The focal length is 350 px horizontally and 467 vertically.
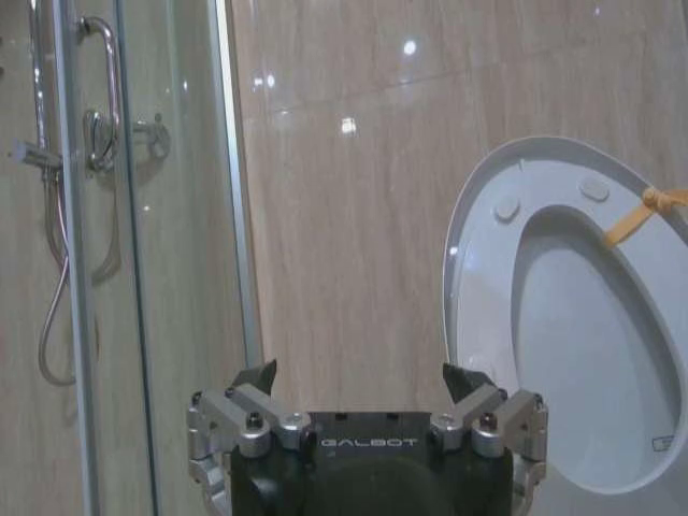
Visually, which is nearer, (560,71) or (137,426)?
(137,426)

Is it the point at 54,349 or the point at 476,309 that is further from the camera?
the point at 54,349

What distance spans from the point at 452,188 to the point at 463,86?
0.190 metres

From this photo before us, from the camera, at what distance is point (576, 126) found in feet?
2.585

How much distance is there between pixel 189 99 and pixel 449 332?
607 millimetres

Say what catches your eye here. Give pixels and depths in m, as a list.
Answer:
- toilet lid [464,247]: 0.557 m

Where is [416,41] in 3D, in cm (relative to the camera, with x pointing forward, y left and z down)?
(85.4, -17.7, -40.8)

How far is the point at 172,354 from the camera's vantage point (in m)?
0.541

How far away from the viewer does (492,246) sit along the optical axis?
0.540 meters

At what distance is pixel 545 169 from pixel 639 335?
0.229 metres

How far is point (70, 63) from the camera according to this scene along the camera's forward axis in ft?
1.440

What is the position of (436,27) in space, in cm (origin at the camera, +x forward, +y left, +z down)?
(85.0, -22.7, -43.2)

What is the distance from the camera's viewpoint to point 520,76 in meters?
0.817

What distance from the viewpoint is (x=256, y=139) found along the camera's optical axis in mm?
890

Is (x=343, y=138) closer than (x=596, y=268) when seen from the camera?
No

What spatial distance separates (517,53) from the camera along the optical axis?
82.3 centimetres

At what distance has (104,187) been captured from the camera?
45.7 cm

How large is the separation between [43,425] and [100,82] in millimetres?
733
